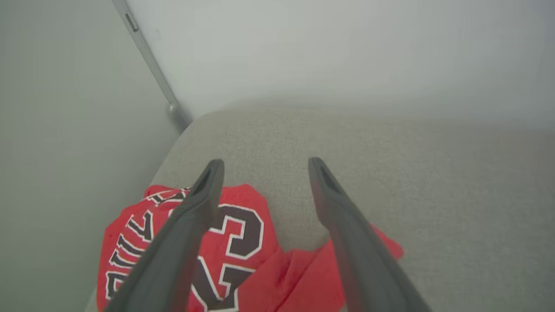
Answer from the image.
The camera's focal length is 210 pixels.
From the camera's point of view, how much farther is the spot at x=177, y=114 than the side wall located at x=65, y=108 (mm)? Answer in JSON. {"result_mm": 295}
